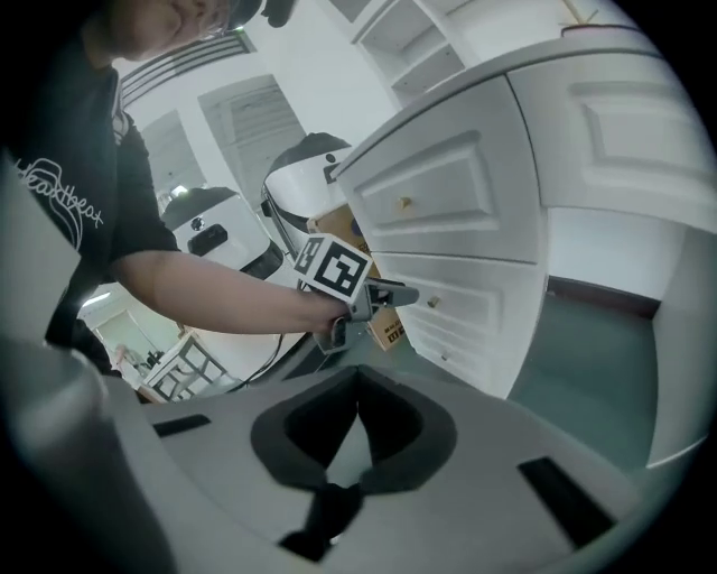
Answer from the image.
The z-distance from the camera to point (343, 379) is 9.2 cm.
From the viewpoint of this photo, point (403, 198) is 26.3 cm away.
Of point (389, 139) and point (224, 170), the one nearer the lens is point (389, 139).
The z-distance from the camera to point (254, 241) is 67.3 cm.
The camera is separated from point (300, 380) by 8.6 cm.
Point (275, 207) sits 88.0 cm from the camera.
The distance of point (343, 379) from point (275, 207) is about 104.7 cm.
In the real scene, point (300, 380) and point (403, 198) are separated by 28.7 cm, point to point.
